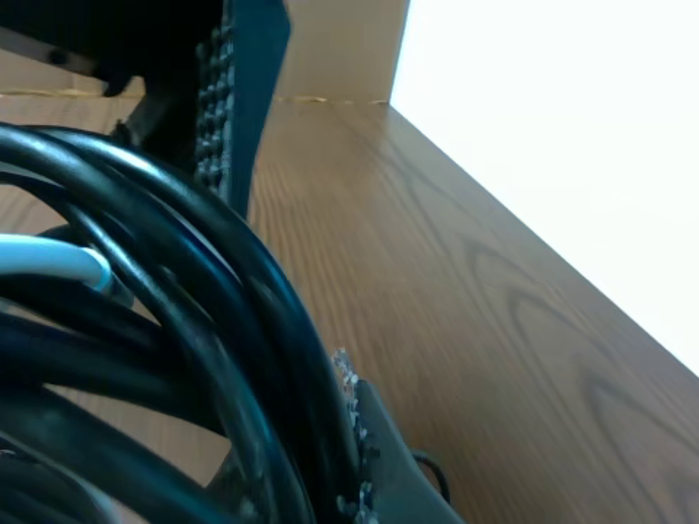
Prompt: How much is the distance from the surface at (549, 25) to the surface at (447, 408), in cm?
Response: They're about 47.3 centimeters apart.

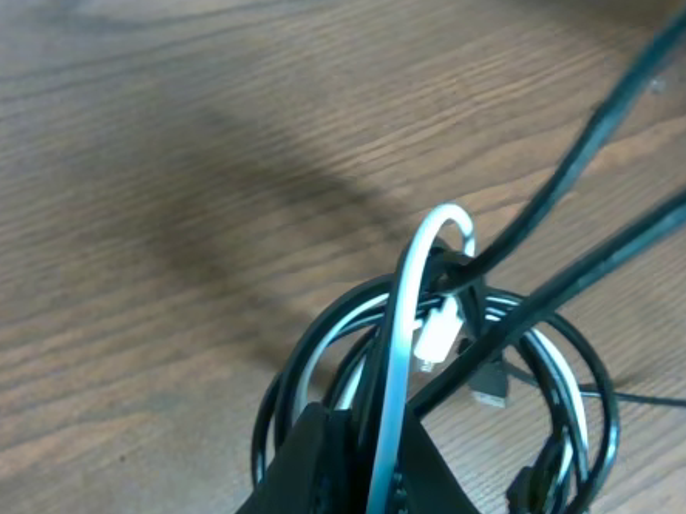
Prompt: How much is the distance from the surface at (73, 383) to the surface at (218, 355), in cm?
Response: They're about 7.4 centimeters apart.

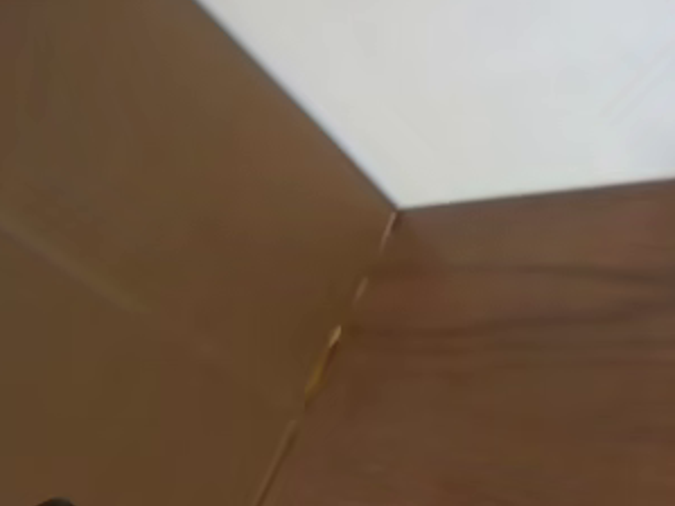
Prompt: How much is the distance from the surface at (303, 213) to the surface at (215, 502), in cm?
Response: They're about 25.1 centimeters apart.

